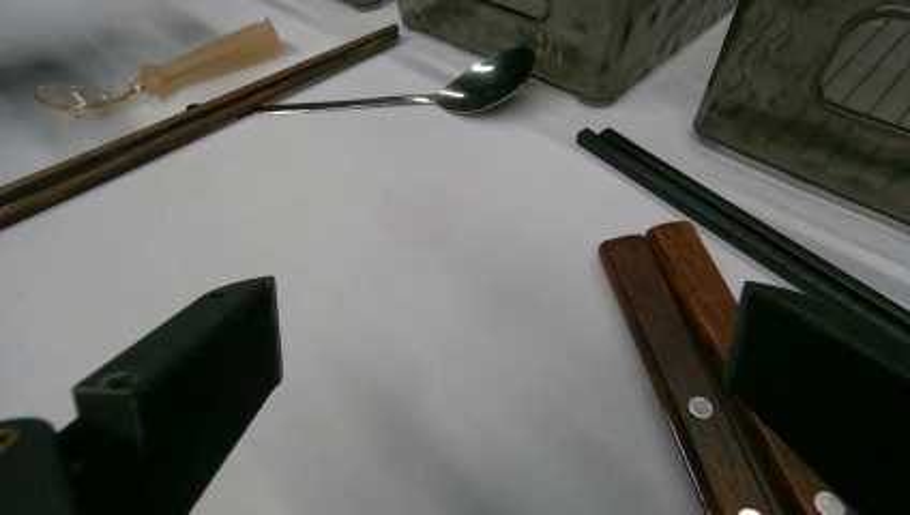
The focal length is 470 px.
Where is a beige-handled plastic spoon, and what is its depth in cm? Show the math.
Location: (252, 43)
Endpoints: (51, 105), (278, 38)
Apparent size = sqrt((278 - 51)^2 + (105 - 38)^2) = 237 px
True size ≈ 13.5 cm
Distance = focal length * true size / apparent size = 470 * 13.5 / 237 = 26.8 cm
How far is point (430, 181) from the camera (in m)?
0.196
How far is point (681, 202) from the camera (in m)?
0.172
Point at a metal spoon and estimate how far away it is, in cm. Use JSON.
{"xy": [494, 78], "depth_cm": 21.3}
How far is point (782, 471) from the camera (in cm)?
10.9
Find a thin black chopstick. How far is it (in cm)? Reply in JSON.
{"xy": [767, 245], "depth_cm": 15.7}
